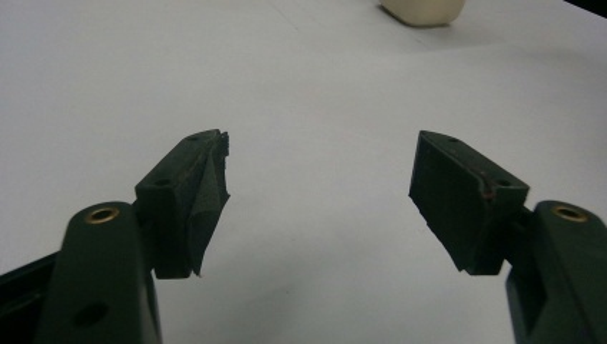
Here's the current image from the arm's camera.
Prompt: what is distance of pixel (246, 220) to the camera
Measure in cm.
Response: 14.9 cm.

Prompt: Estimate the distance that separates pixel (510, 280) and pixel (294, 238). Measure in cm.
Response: 9.1 cm.

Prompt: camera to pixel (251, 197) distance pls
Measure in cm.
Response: 15.9 cm.

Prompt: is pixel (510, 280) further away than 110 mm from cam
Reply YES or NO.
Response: NO.

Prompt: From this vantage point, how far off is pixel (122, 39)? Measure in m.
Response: 0.245 m.

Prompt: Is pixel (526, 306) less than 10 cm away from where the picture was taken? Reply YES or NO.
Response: YES.

